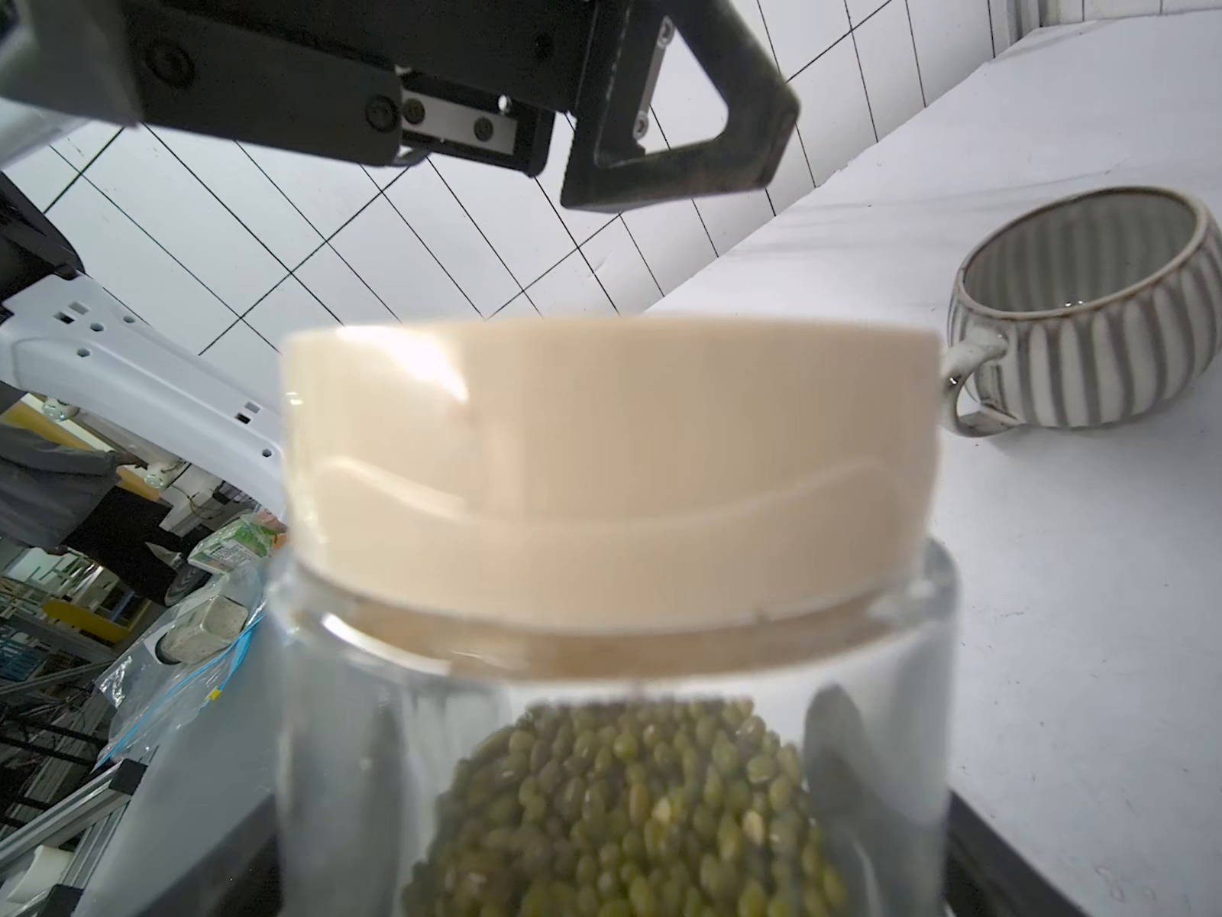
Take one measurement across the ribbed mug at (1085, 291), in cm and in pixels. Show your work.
Real size ~ 11.1 cm
Endpoints: (1077, 193), (1097, 426)
Apparent size = sqrt((1097 - 1077)**2 + (426 - 193)**2) = 234 px
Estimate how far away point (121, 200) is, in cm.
51.8
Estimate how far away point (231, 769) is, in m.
0.490
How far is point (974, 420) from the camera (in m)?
0.265
